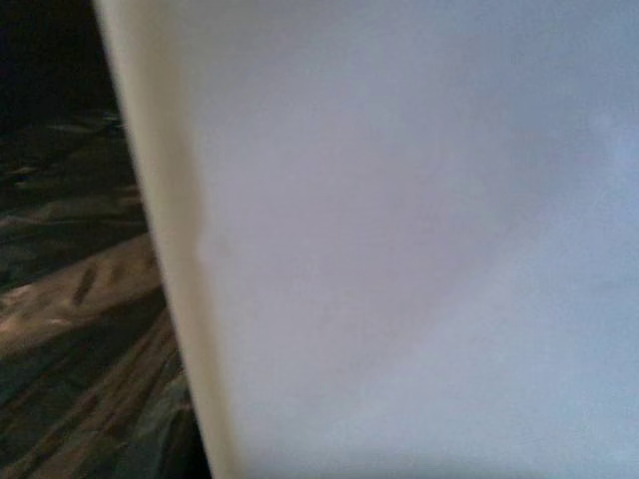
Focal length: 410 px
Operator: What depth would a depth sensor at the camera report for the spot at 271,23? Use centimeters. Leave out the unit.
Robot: 8.5
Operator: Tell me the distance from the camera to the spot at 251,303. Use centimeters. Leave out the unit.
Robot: 9.0
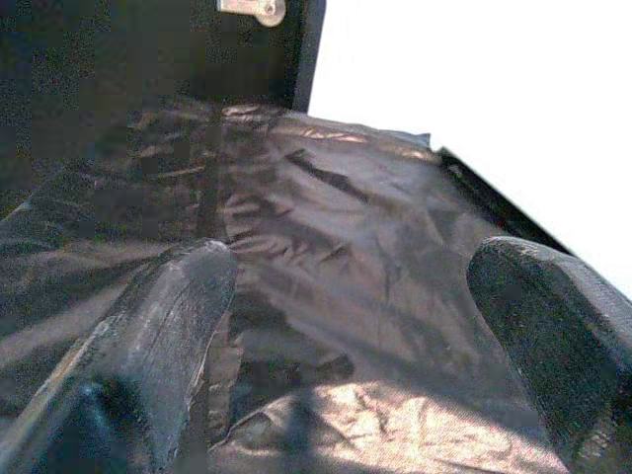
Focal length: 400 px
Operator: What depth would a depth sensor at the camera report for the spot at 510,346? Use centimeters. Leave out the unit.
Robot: 8.5
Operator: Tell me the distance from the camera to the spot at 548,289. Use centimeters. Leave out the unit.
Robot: 7.3
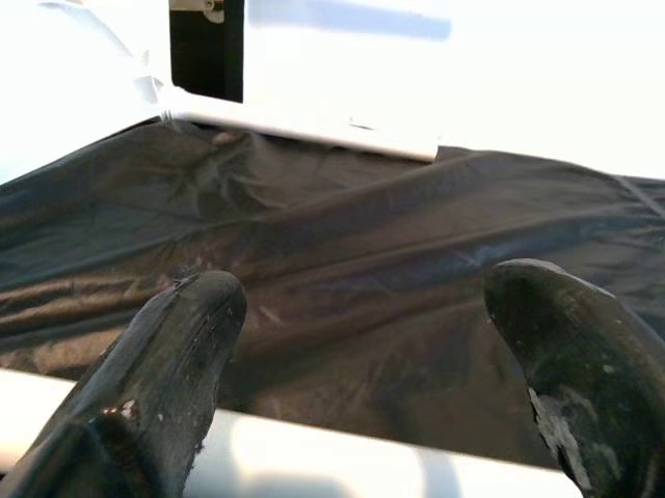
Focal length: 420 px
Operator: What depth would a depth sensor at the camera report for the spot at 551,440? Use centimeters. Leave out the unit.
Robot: 7.8
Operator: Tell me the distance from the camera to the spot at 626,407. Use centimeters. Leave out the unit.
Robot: 6.1
